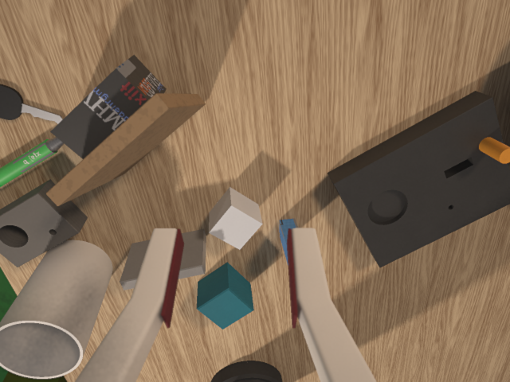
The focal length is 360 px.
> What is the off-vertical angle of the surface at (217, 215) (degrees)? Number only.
1
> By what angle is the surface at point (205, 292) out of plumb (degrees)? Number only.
0
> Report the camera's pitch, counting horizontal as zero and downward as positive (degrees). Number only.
61
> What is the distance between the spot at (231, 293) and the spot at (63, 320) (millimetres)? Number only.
133
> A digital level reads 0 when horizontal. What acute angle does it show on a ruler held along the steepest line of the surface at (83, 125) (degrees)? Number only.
0
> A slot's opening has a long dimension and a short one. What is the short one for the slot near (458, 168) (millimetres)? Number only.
8
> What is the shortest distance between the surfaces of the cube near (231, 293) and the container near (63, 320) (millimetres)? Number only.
81
